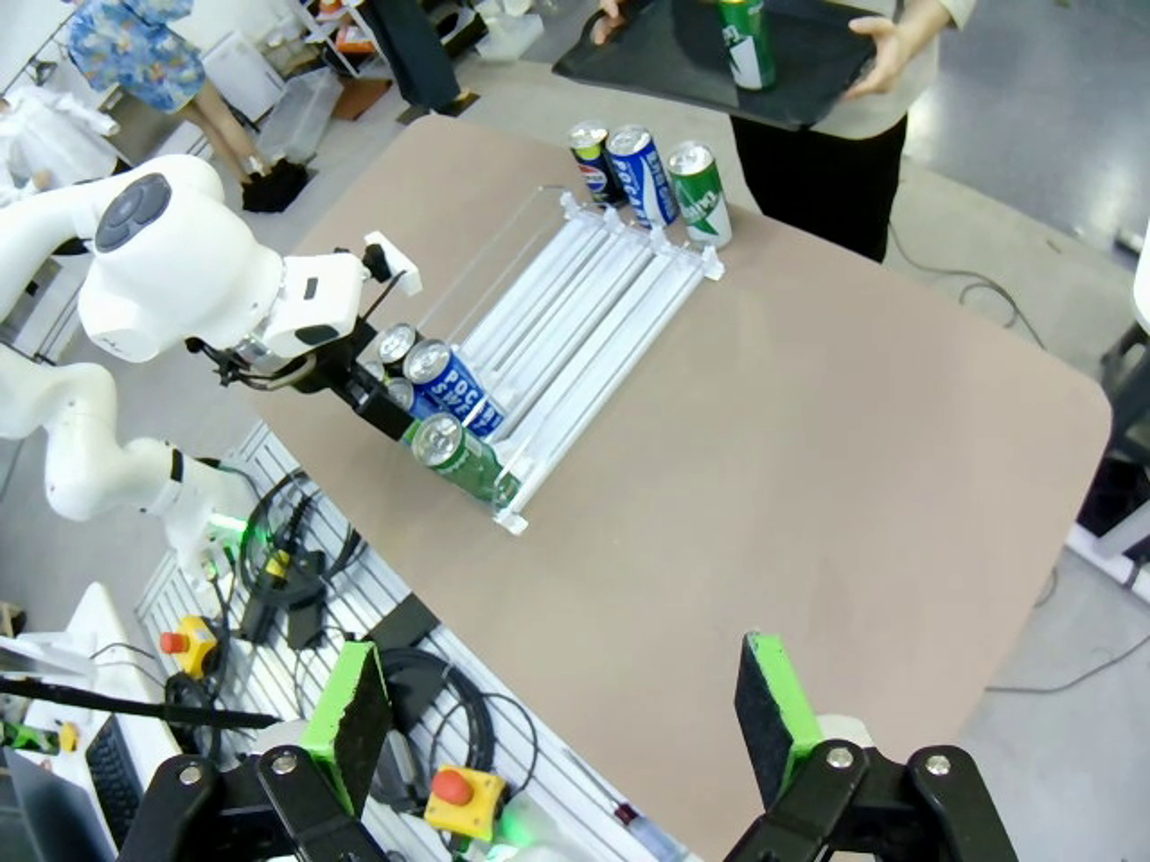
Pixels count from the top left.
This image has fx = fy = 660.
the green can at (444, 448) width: 47 millimeters
